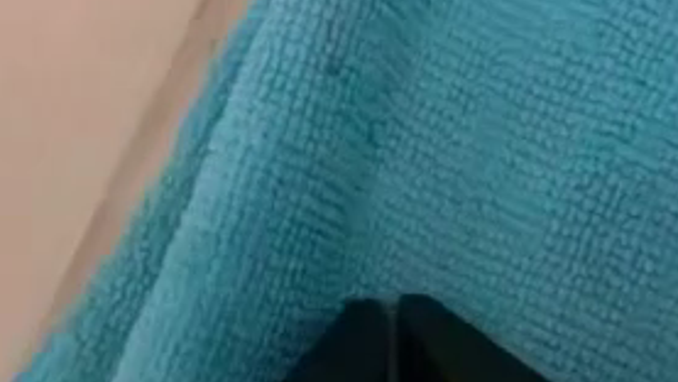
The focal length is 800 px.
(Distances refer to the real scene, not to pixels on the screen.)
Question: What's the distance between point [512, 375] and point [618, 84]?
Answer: Roughly 51 mm.

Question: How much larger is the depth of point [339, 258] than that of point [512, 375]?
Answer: Roughly 33 mm.

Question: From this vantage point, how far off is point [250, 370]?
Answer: Roughly 109 mm.

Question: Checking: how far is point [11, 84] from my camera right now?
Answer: Roughly 130 mm.

